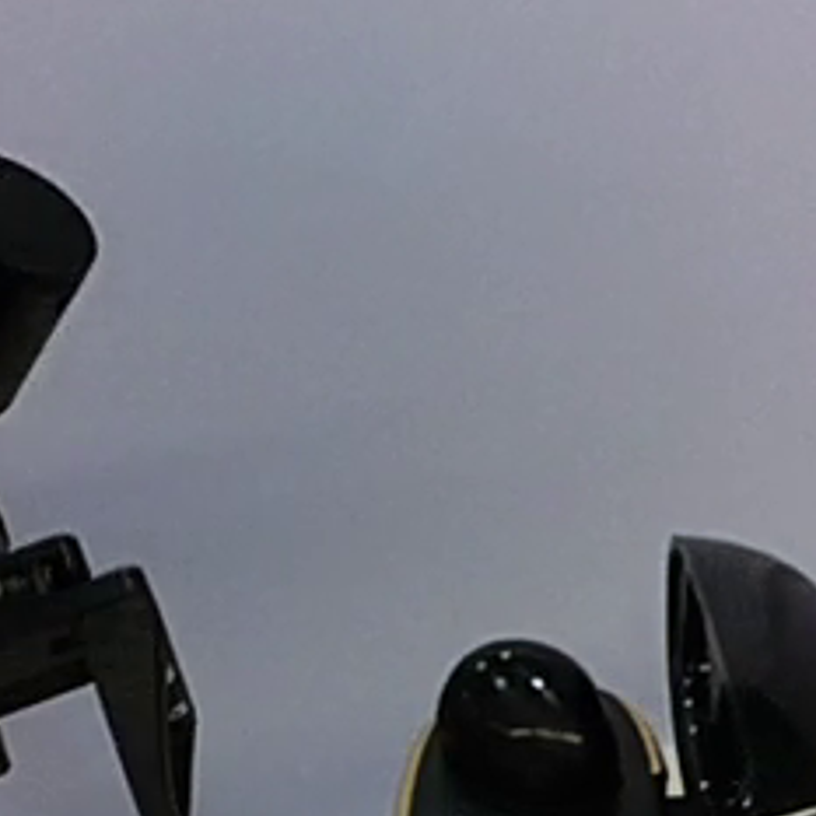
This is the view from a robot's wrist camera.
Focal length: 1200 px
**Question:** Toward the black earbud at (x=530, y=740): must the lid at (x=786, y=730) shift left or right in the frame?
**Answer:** left

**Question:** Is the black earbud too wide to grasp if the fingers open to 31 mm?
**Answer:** no

